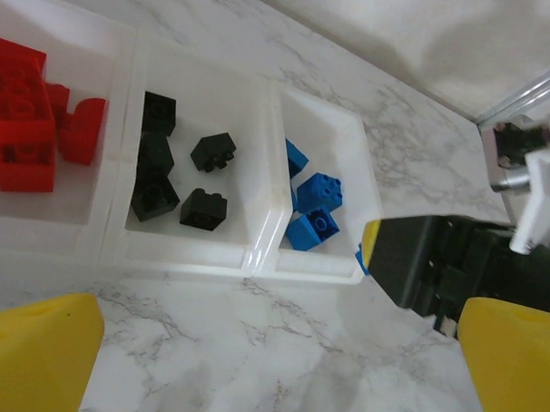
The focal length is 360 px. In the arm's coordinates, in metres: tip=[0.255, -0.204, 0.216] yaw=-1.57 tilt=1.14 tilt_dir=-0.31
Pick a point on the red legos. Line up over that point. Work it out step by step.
Red legos: at (24, 113)
Where the gripper would land: (120, 370)
Offset right in the image: about -0.102 m
Offset up in the image: about 0.136 m
Image right, in the arm's axes = (cos(yaw), sin(yaw)) = (cos(-1.57), sin(-1.57)) = (0.001, -1.000)
Image up, in the arm's axes = (-sin(yaw), cos(yaw)) = (1.000, 0.001)
Move = offset right * image right + offset up * image up = -0.102 * (0.001, -1.000) + 0.136 * (1.000, 0.001) = (0.136, 0.102) m
Goal = tip + move = (0.255, -0.204) + (0.136, 0.102) = (0.391, -0.102) m
Length of the move = sqrt(0.136^2 + 0.102^2) = 0.170 m
Lined up already (within 0.02 m)? 0.170 >= 0.02, so no
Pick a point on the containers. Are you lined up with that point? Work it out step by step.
Containers: at (183, 258)
Where the gripper would land: (120, 370)
Offset right in the image: about 0.020 m
Offset up in the image: about 0.075 m
Image right, in the arm's axes = (cos(yaw), sin(yaw)) = (cos(-1.57), sin(-1.57)) = (0.001, -1.000)
Image up, in the arm's axes = (-sin(yaw), cos(yaw)) = (1.000, 0.001)
Move = offset right * image right + offset up * image up = 0.020 * (0.001, -1.000) + 0.075 * (1.000, 0.001) = (0.075, -0.020) m
Goal = tip + move = (0.255, -0.204) + (0.075, -0.020) = (0.330, -0.224) m
Length of the move = sqrt(0.075^2 + (-0.020)^2) = 0.078 m
Lined up (within 0.02 m)? 0.078 >= 0.02, so no
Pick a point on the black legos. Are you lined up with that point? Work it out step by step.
Black legos: at (159, 168)
Where the gripper would land: (120, 370)
Offset right in the image: about -0.009 m (measured parallel to the ground, though from here the point appears right of the landing spot)
Offset up in the image: about 0.150 m
Image right, in the arm's axes = (cos(yaw), sin(yaw)) = (cos(-1.57), sin(-1.57)) = (0.001, -1.000)
Image up, in the arm's axes = (-sin(yaw), cos(yaw)) = (1.000, 0.001)
Move = offset right * image right + offset up * image up = -0.009 * (0.001, -1.000) + 0.150 * (1.000, 0.001) = (0.150, 0.009) m
Goal = tip + move = (0.255, -0.204) + (0.150, 0.009) = (0.405, -0.195) m
Length of the move = sqrt(0.150^2 + 0.009^2) = 0.150 m
Lined up (within 0.02 m)? 0.150 >= 0.02, so no
